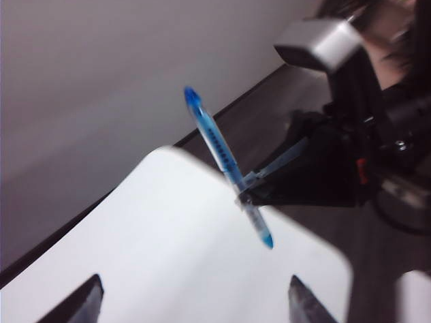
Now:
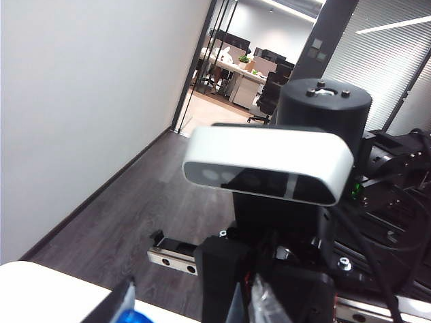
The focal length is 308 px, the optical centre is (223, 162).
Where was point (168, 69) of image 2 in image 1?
out of view
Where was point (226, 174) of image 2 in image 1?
moved
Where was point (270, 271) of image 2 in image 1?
moved
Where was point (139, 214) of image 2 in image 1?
[252, 141]
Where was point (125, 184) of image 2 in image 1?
[243, 111]
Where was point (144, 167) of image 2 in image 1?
[262, 98]
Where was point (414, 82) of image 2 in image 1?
out of view
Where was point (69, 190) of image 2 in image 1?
hidden
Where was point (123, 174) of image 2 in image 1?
[242, 101]
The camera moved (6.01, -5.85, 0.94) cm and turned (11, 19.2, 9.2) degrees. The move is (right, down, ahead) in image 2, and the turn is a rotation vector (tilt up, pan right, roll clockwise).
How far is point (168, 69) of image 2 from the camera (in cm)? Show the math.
Same point in image 1: out of view, so can't triangulate
Estimated depth ≈ 224.6 cm
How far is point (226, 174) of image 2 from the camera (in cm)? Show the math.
Same point in image 1: it moved, so can't triangulate
Estimated depth ≈ 14.0 cm
